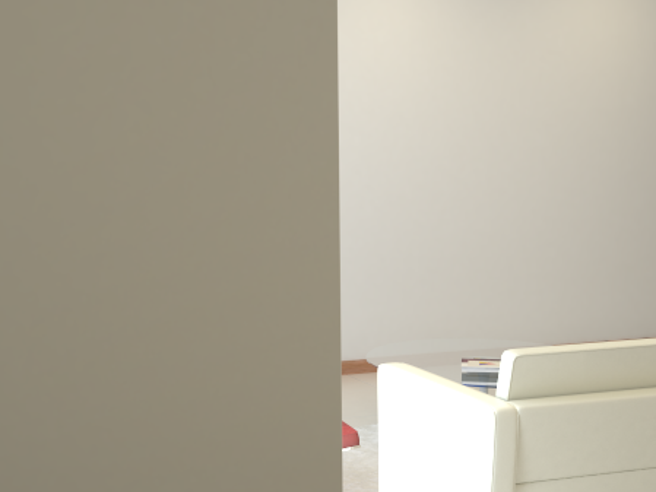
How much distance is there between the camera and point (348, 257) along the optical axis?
9233 mm

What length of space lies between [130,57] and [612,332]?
8046 millimetres

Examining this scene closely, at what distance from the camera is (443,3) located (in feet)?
30.7

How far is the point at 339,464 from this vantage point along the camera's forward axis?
2851 mm

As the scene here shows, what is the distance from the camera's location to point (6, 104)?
2.50 metres

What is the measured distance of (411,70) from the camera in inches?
367

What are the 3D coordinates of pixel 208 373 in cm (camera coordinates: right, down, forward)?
(-25, 26, 272)

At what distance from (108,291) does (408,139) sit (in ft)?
22.5

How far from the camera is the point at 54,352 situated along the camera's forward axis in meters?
2.58

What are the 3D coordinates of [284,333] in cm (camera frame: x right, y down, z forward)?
(-9, 18, 278)

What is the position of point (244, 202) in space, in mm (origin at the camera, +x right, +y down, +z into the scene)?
(-175, -92, 2716)

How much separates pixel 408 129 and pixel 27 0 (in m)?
6.95

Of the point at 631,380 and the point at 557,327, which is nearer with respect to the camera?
the point at 631,380

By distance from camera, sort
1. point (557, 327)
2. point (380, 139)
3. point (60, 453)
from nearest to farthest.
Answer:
point (60, 453)
point (380, 139)
point (557, 327)

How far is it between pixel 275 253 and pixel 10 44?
2.31ft

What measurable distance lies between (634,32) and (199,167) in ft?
26.1

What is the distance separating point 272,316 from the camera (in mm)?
2762

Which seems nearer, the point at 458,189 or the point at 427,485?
the point at 427,485

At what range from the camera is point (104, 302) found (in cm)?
261

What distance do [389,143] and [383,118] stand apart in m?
0.18

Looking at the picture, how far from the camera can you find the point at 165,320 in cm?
267

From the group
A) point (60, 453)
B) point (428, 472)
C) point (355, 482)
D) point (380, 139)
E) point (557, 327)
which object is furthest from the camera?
point (557, 327)

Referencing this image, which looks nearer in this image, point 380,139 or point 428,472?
point 428,472
